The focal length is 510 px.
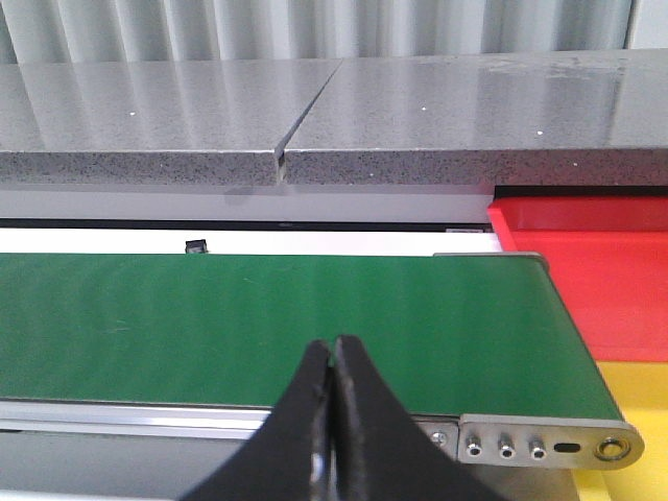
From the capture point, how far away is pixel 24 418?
10.57 inches

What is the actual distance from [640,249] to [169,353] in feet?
1.471

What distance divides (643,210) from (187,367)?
0.468 m

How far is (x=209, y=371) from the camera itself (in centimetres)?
27.7

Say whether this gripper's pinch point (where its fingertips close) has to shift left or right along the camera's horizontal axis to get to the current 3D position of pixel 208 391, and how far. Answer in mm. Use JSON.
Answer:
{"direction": "left", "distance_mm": 65}

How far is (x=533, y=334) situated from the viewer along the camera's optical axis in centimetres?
29.2

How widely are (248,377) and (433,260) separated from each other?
0.161 meters

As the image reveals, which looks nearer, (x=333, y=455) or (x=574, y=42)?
(x=333, y=455)

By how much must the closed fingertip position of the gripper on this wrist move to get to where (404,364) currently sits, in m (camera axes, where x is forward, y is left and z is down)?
(0.158, -0.036, 0.035)

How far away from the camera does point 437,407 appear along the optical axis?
0.247 m

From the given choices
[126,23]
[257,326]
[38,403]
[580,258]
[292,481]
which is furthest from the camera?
[126,23]

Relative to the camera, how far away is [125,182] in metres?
0.560

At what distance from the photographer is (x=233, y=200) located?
0.570m

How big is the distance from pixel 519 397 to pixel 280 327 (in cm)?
13.6

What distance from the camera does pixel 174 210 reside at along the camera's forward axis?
58.6cm

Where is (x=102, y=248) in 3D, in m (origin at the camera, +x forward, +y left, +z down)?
(0.558, 0.245, 0.011)

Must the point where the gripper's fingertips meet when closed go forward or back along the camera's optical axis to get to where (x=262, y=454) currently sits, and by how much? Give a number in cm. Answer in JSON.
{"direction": "back", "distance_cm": 4.6}

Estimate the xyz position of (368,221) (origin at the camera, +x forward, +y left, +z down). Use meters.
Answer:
(0.568, -0.043, -0.019)

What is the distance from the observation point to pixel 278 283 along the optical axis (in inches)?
13.78

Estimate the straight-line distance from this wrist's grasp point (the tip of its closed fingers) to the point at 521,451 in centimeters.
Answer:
16.3

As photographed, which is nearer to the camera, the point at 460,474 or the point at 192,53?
the point at 460,474

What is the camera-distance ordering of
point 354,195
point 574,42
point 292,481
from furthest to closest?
point 574,42, point 354,195, point 292,481

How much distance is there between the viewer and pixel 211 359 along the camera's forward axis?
285mm

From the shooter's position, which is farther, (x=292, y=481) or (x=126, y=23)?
(x=126, y=23)

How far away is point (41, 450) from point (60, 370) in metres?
0.044

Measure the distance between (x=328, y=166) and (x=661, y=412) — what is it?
344 mm

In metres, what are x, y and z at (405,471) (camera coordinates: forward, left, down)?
(0.066, -0.010, 0.030)
